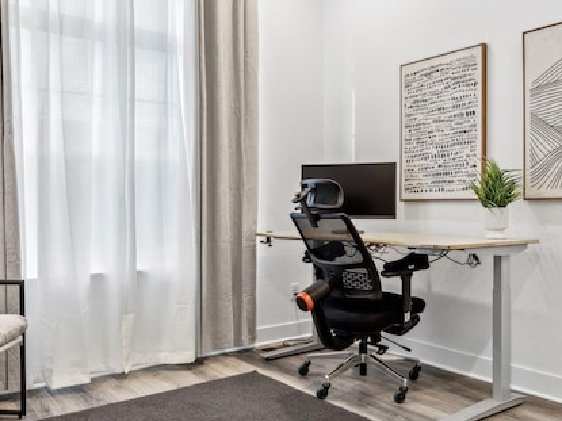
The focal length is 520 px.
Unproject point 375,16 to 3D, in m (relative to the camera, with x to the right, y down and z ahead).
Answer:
(0.69, -1.42, 3.84)

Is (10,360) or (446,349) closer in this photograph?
(10,360)

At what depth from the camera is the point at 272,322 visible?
3975 mm

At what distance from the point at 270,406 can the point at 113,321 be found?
3.70 feet

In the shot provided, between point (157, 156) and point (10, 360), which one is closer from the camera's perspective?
point (10, 360)

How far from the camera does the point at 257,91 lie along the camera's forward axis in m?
3.76

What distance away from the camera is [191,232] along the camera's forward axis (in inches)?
134

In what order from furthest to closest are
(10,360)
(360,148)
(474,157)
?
(360,148), (474,157), (10,360)

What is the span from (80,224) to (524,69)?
2.68 meters

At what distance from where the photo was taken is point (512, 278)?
301cm

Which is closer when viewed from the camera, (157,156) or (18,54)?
(18,54)

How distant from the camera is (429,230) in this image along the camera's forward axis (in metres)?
3.48

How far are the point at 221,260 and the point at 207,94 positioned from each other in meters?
1.14

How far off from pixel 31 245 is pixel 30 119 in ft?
2.34

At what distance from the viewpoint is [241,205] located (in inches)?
144

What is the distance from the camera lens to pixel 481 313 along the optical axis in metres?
3.18

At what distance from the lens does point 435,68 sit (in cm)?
343

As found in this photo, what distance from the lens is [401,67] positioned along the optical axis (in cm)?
365

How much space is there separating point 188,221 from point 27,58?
1332 millimetres

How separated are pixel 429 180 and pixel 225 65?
158cm

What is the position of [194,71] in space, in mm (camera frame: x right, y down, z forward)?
(-578, -929, 3441)

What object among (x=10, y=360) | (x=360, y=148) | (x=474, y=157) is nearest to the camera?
(x=10, y=360)

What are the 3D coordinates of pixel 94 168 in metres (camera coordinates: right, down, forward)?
(-1.12, -0.25, 3.07)
